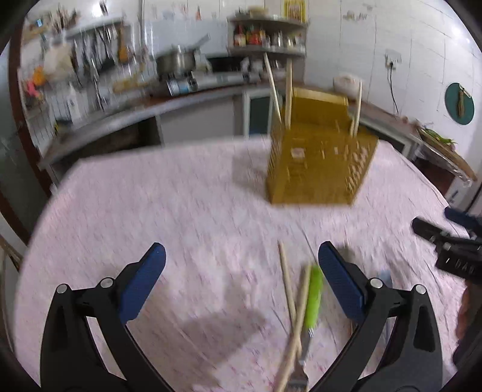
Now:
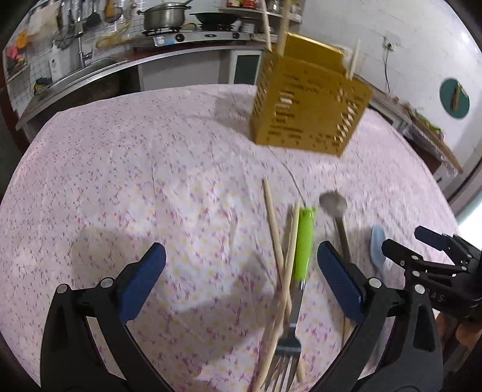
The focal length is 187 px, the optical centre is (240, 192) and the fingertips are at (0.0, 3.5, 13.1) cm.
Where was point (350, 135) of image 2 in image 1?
[360, 181]
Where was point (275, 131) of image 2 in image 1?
[289, 191]
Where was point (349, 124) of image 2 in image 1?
[358, 173]
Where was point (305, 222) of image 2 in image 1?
[316, 278]
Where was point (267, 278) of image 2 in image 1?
[282, 328]
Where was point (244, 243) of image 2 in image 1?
[262, 300]
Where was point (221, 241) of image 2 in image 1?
[243, 299]
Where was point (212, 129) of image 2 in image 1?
[231, 193]
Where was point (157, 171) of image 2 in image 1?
[185, 238]
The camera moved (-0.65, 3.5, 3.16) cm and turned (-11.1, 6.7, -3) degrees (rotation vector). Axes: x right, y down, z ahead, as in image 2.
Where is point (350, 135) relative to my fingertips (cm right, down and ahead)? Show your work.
Match in image 1: (360, 181)
Lens distortion: too large to triangulate
Depth ≈ 24.8 cm
Right of the camera ≈ 17.4 cm
Down from the camera ≈ -9.0 cm
Offset = (right, down, depth) - fingertips = (17.4, -9.0, 24.8) - (0.0, 3.5, 13.1) = (17.4, -12.5, 11.7) cm
If I closed now, would that point be between the fingertips? no
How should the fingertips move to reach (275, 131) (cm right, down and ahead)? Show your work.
Match in image 1: (289, 191)
Lens distortion: too large to triangulate
Depth ≈ 24.3 cm
Right of the camera ≈ 4.7 cm
Down from the camera ≈ -8.3 cm
Offset = (right, down, depth) - fingertips = (4.7, -8.3, 24.3) - (0.0, 3.5, 13.1) = (4.7, -11.8, 11.2) cm
If I closed now, would that point be between the fingertips? no
